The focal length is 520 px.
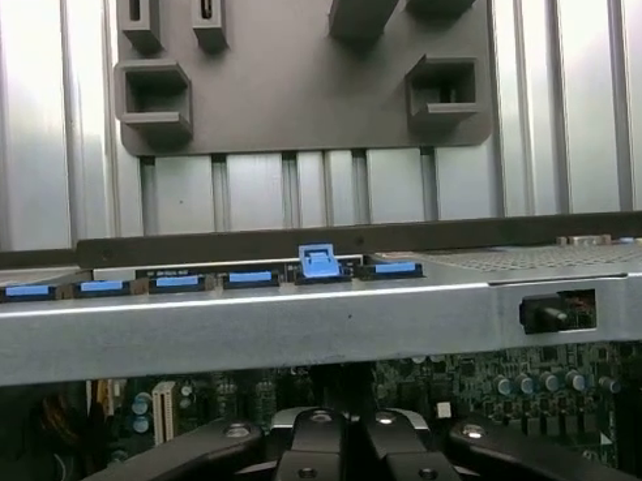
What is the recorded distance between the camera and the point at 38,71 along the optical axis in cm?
28.1

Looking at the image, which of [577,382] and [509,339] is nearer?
[509,339]

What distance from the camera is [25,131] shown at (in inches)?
11.04

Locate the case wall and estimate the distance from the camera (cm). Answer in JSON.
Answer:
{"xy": [222, 336], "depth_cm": 12.2}

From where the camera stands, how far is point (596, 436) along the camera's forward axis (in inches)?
11.29

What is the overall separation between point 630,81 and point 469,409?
21.7 centimetres

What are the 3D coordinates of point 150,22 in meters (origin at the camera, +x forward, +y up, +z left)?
(0.256, 0.111, 0.087)

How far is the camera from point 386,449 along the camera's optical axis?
0.319 feet

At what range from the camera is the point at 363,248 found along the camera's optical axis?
0.279 m

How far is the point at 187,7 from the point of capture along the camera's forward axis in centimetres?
28.0

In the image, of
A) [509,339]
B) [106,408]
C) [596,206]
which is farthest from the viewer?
[596,206]

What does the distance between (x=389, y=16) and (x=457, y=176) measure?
0.098 metres

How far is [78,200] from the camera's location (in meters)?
0.283

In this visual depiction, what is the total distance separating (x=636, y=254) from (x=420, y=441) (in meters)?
0.129

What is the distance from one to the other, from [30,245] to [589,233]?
0.311 meters

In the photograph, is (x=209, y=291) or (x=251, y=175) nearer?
(x=209, y=291)

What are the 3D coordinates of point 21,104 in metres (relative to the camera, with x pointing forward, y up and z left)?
(0.280, 0.076, 0.168)

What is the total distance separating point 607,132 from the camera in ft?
1.002
